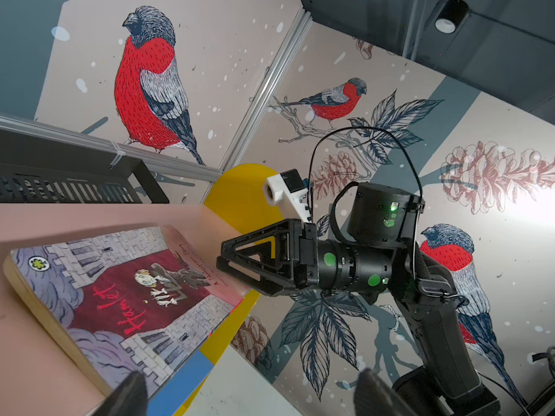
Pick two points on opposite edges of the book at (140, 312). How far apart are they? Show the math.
Actual size: about 13.2 cm
Edge pixels: (67, 242), (187, 357)
Size in the image = sqrt((187 - 67)^2 + (357 - 242)^2) = 166 px
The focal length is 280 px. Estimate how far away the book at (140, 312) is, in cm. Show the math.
Depth = focal length * actual size / size in the image = 280 * 13.2 / 166 = 22.3 cm
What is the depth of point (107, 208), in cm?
35.5
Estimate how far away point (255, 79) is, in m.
0.847
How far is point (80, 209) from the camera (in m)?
0.320
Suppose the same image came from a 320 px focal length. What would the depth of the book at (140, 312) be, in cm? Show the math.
Depth = focal length * actual size / size in the image = 320 * 13.2 / 166 = 25.4 cm
